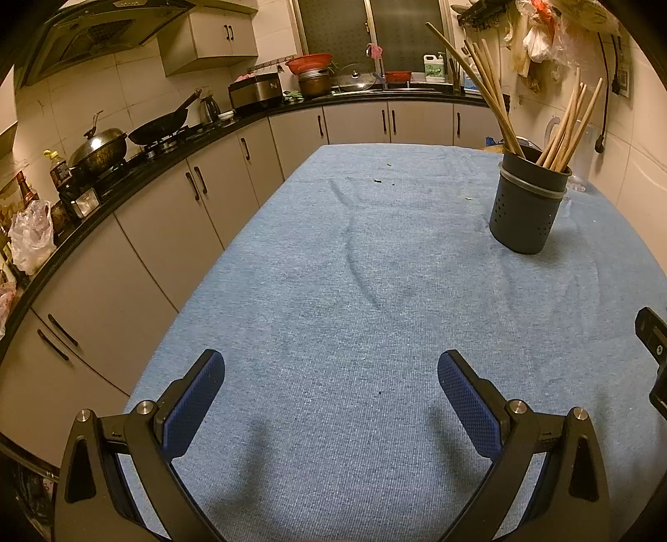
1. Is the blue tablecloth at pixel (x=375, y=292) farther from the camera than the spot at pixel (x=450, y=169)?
Nope.
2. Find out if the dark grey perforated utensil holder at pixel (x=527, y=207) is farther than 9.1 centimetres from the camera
Yep.
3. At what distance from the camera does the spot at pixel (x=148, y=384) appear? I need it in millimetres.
~165 millimetres.
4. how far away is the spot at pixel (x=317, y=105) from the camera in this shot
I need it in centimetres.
~120.8 centimetres.
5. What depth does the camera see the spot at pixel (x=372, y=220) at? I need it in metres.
~0.290 metres.
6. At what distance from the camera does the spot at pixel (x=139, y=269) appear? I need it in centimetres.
~66.4 centimetres.
